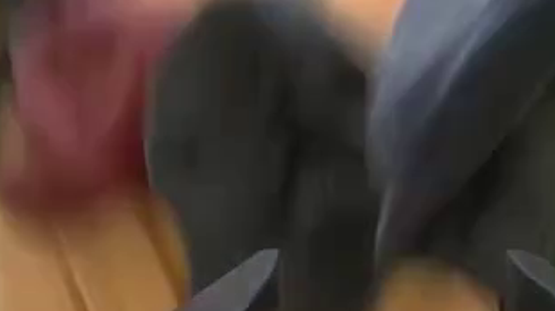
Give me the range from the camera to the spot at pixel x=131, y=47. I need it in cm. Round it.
approx. 40 centimetres
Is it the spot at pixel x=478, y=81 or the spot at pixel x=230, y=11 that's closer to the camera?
the spot at pixel x=478, y=81
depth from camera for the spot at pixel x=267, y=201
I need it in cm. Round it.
approx. 32 centimetres
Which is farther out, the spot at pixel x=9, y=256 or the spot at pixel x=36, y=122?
the spot at pixel x=9, y=256
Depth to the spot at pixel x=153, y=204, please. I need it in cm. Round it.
approx. 46 centimetres
